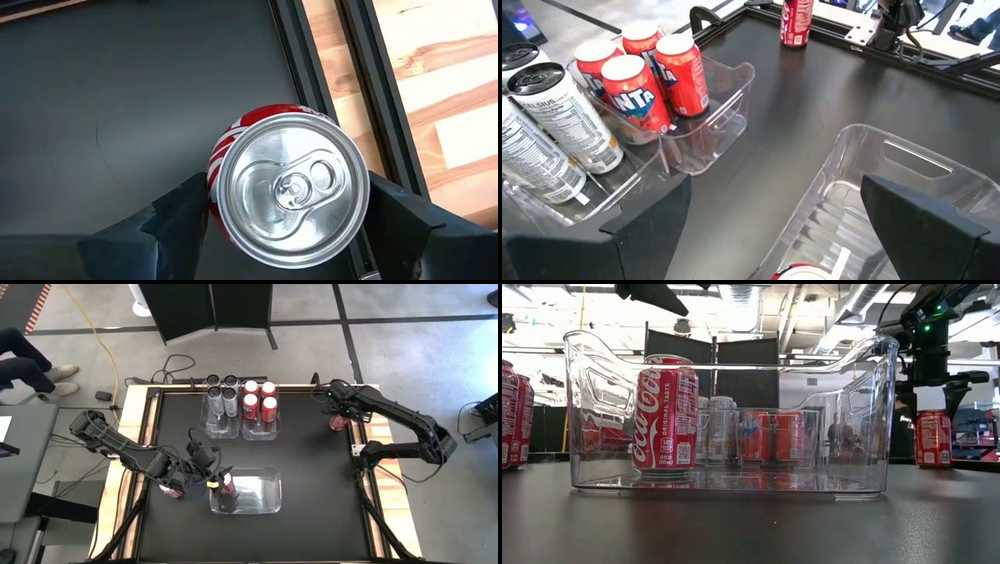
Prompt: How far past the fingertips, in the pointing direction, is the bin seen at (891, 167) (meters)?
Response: 0.187

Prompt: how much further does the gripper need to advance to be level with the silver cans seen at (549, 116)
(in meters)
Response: 0.170

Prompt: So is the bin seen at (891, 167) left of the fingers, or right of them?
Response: right

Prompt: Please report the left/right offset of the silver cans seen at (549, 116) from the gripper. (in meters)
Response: 0.235 left

